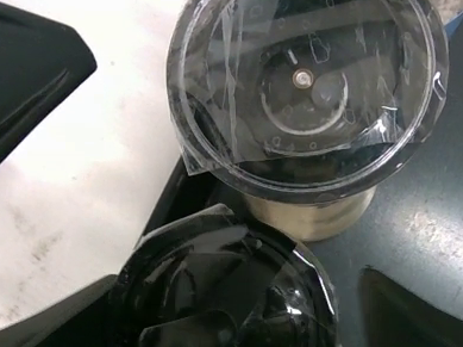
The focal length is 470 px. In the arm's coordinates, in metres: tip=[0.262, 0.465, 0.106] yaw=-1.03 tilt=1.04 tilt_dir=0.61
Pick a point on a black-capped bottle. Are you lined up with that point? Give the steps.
Black-capped bottle: at (219, 344)
Going straight down, the gripper lands at: (242, 283)
Gap right in the image ≈ -0.002 m
Gap up in the image ≈ -0.016 m
Image right, in the arm's axes = (cos(yaw), sin(yaw)) = (cos(-1.03), sin(-1.03)) = (0.515, -0.857)
Image up, in the arm's axes = (-sin(yaw), cos(yaw)) = (0.857, 0.515)
Move = gap right × image right + gap up × image up = -0.002 × (0.515, -0.857) + (-0.016) × (0.857, 0.515) = (-0.015, -0.007) m
New position = tip + move = (0.262, 0.465) + (-0.015, -0.007) = (0.247, 0.458) m
Length of the move = √((-0.015)² + (-0.007)²) = 0.017 m
Lined up (within 0.02 m)? 0.017 < 0.02, so yes
